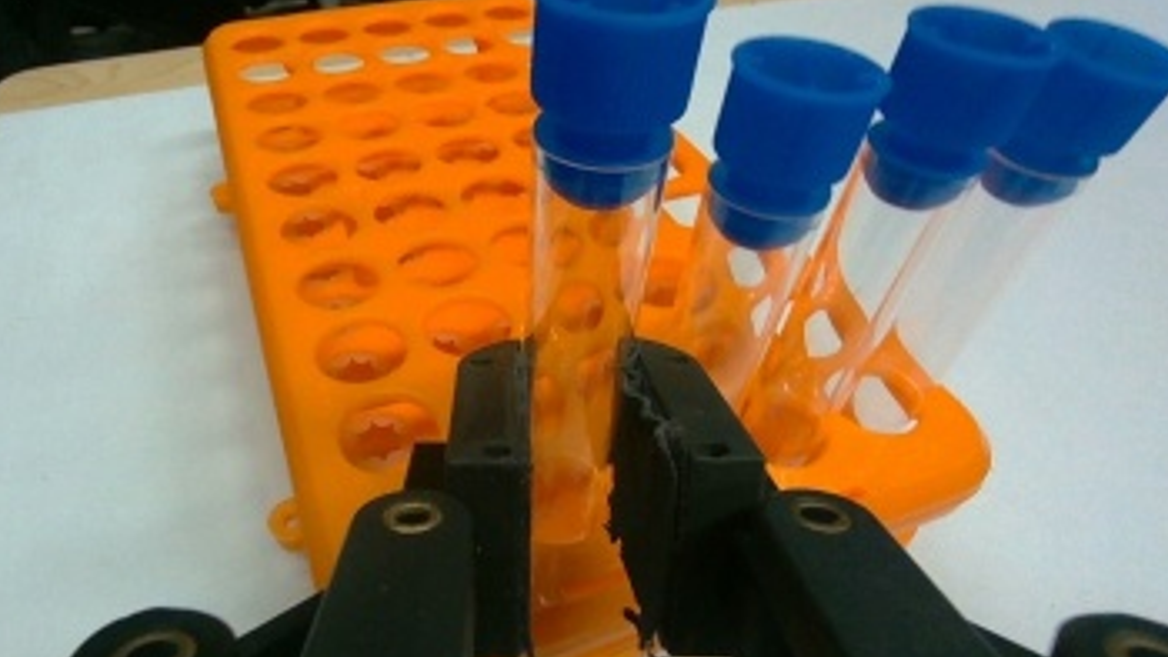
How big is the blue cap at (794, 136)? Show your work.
Actual size ~ 2.1 cm
Edge pixels: (771, 245), (815, 43)
Apparent size = sqrt((815 - 771)**2 + (245 - 43)**2) = 207 px
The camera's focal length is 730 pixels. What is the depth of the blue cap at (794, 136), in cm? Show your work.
Depth = focal length * actual size / apparent size = 730 * 2.1 / 207 = 7.4 cm
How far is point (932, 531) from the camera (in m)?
0.175
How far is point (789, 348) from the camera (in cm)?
12.2
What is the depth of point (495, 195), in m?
0.190
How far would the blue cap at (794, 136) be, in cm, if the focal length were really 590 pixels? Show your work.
Depth = focal length * actual size / apparent size = 590 * 2.1 / 207 = 6.0 cm
